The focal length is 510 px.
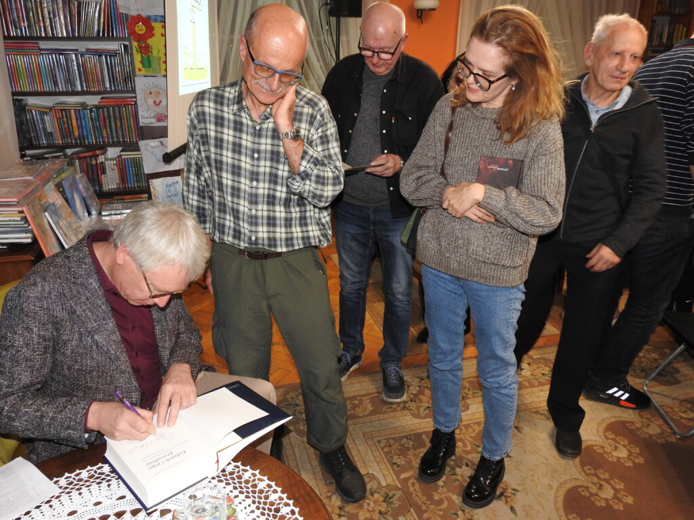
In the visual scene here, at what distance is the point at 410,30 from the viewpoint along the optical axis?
5324 millimetres

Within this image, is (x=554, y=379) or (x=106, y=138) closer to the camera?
(x=554, y=379)

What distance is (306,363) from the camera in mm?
1768

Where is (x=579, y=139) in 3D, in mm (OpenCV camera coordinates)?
(822, -425, 1792)

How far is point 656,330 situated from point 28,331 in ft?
11.1

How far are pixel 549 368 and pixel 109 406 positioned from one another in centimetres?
229

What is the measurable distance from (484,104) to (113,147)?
355cm

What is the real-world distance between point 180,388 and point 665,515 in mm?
1805

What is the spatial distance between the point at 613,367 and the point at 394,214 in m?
1.33

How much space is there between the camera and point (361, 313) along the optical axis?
2508 millimetres

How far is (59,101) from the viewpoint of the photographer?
13.2 ft

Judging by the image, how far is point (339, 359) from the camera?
259 cm

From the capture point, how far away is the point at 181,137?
3287 mm

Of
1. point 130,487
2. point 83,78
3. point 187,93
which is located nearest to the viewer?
point 130,487

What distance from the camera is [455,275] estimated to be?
5.28 feet

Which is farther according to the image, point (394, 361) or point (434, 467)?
point (394, 361)

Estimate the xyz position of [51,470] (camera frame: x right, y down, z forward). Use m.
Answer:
(-0.64, 0.46, 1.10)

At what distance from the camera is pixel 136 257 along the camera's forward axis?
1.20m

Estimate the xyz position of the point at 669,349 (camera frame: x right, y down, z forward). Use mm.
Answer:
(1915, 528, 3008)

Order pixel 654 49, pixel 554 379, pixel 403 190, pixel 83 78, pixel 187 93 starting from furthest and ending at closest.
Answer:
pixel 654 49
pixel 83 78
pixel 187 93
pixel 554 379
pixel 403 190

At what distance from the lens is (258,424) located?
1149 millimetres

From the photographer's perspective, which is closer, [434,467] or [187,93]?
[434,467]

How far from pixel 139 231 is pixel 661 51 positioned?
6530 mm
